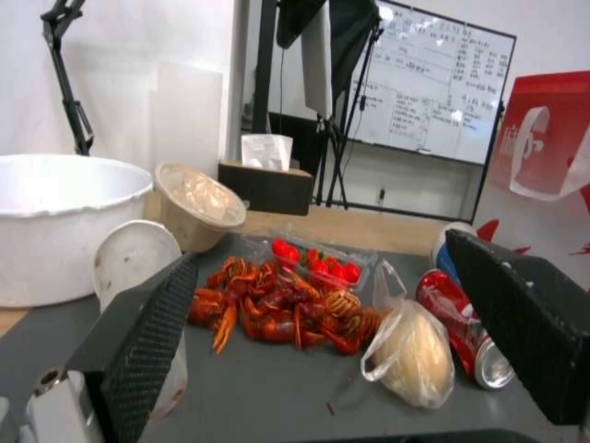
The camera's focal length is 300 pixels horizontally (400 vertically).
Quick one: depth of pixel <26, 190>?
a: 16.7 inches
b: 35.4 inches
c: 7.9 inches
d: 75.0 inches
a
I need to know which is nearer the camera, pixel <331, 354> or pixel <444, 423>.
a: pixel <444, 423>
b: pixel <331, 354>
a
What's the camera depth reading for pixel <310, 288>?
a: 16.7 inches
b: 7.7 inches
a
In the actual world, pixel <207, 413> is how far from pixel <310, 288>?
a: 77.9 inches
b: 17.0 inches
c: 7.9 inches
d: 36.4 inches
c
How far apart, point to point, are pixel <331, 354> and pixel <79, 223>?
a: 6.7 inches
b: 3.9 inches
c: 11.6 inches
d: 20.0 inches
c
